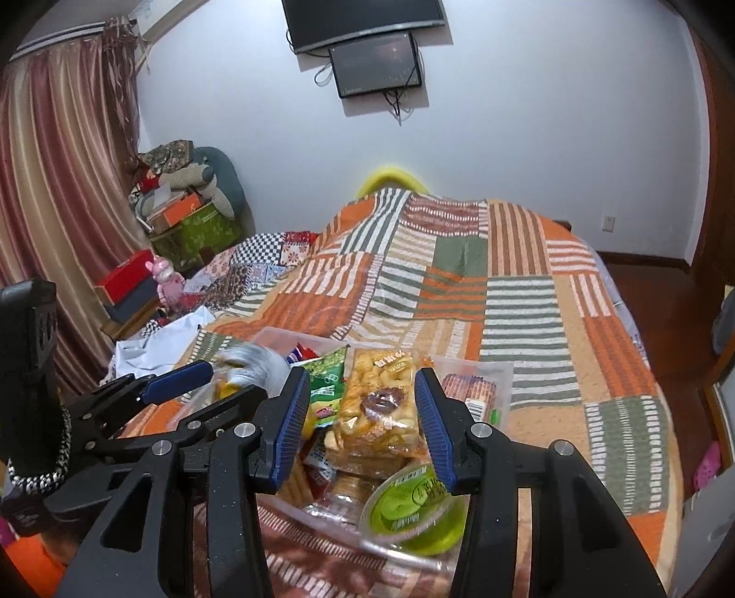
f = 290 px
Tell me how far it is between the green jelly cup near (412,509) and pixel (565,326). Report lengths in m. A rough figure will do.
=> 0.35 metres or so.
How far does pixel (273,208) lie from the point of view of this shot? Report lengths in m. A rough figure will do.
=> The camera is 1.62 metres from pixel (273,208).
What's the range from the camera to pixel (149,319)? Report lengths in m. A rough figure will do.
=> Roughly 0.86 metres.
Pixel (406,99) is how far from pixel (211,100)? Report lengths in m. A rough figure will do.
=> 1.15 metres
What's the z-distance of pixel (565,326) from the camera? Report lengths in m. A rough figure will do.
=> Around 0.33 metres.
